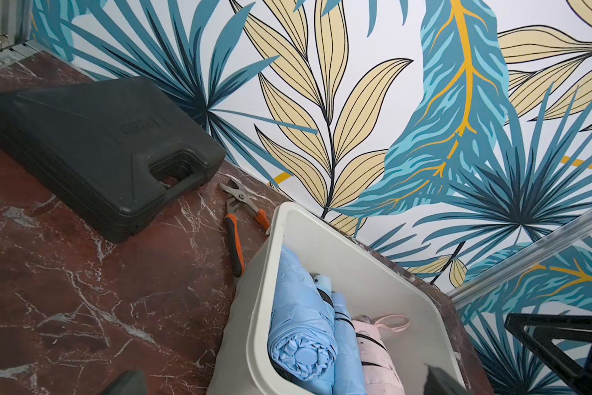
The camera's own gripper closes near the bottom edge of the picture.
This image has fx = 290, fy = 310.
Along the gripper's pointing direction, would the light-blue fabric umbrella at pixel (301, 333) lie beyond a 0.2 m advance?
No.
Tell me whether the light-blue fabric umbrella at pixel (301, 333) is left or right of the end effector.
That's right.
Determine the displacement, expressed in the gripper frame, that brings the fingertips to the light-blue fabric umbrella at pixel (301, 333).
Go 0.017 m right, 0.110 m down and 0.119 m forward.
